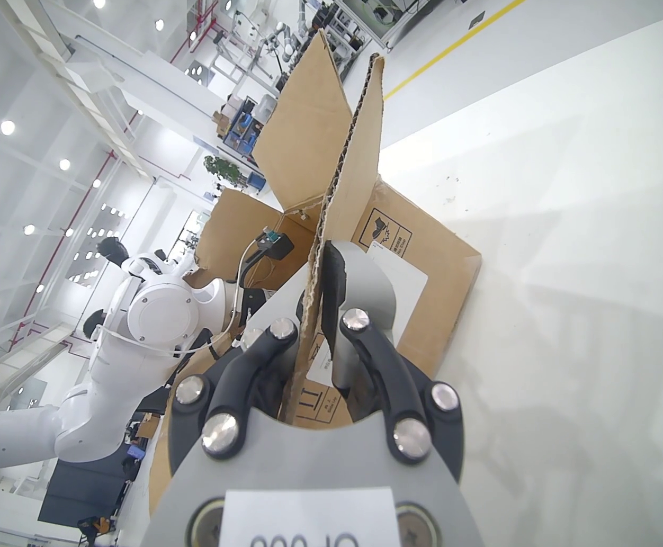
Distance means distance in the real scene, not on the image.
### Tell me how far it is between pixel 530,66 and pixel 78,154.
8.17 metres

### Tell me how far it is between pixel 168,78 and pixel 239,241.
6.50 metres

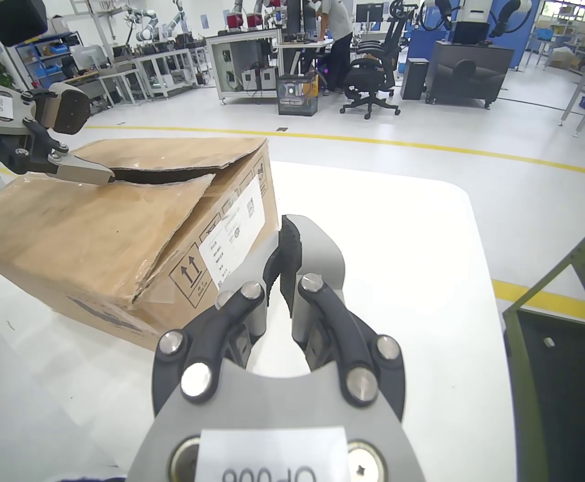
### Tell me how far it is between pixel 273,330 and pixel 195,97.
4.85 metres

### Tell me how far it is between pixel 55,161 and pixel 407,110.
3.28 metres

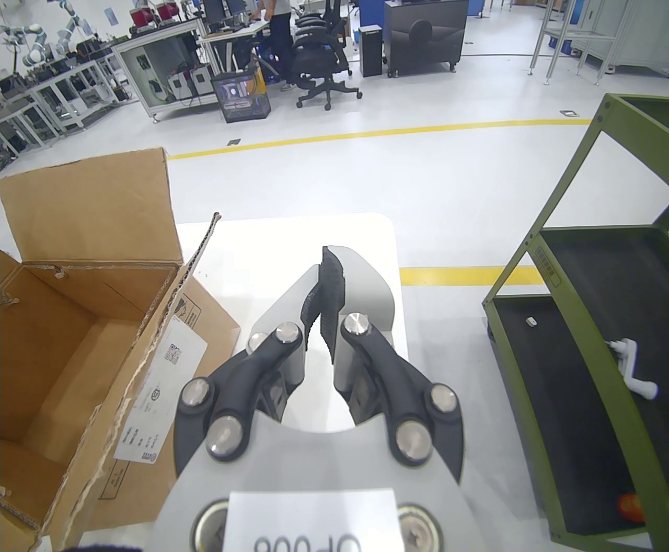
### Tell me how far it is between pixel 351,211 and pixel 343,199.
0.13 metres

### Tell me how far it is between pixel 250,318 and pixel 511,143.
2.17 metres

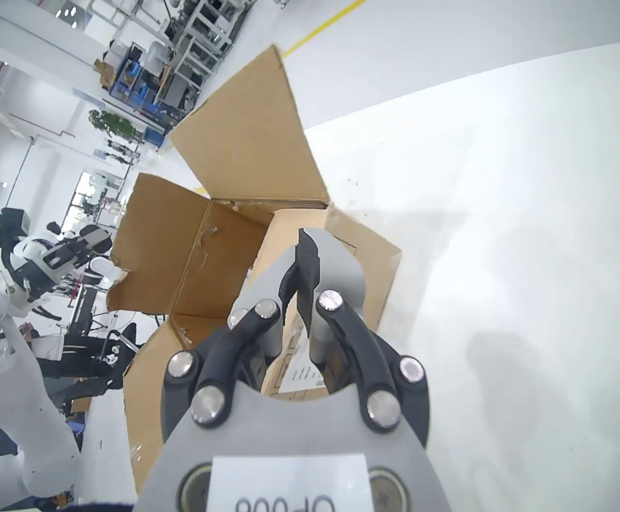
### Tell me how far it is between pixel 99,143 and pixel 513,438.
7.59 metres

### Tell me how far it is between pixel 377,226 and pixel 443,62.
1.21 metres

